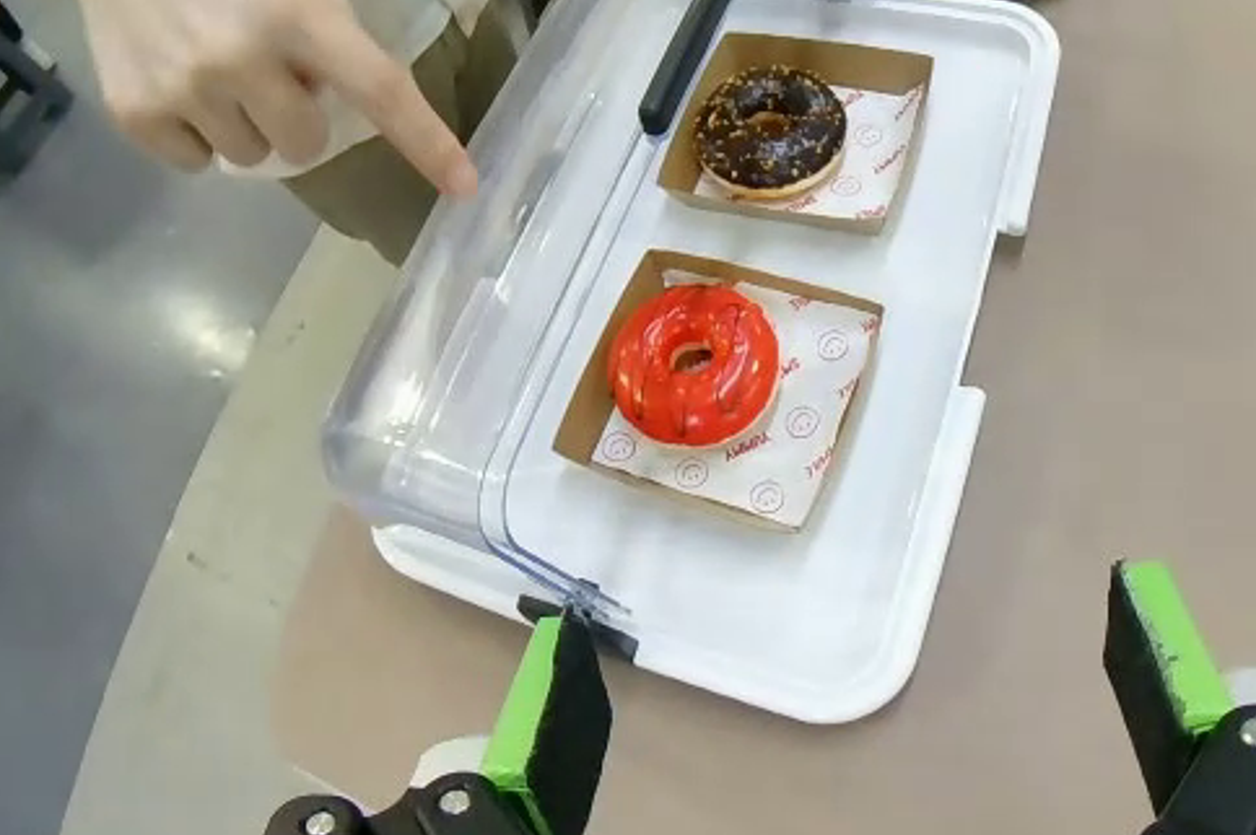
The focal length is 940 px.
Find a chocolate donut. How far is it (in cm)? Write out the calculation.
Pixel: (772, 130)
Opposite edges: (694, 128), (844, 128)
Size in pixels = 844 - 694 = 150 px
Real size: about 9.0 cm
Depth = focal length * real size / size in pixels = 940 * 9.0 / 150 = 56.4 cm
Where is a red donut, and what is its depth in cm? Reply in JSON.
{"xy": [694, 359], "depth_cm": 50.7}
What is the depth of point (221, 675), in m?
1.394
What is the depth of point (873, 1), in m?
0.602
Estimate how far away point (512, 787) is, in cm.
10.6
